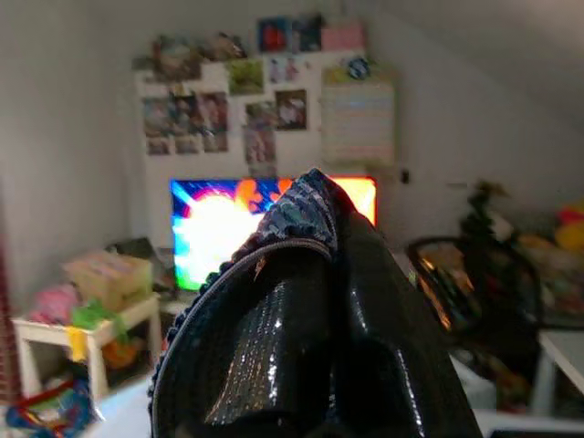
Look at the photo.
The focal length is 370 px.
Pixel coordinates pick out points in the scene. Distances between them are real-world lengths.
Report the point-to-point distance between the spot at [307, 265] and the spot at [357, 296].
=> Looks like 0.4 inches.
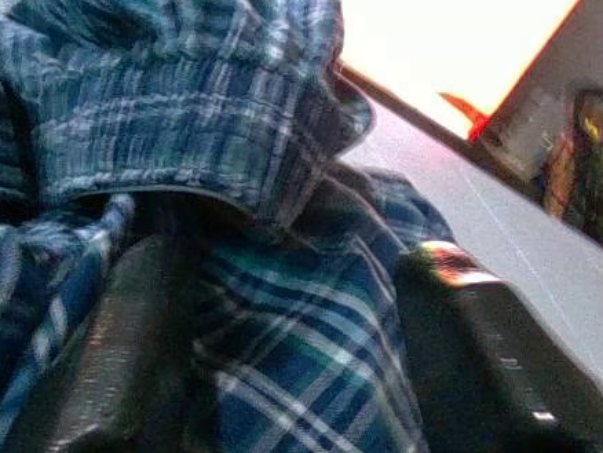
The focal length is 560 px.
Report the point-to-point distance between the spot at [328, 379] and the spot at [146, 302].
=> Looks like 1.6 inches.
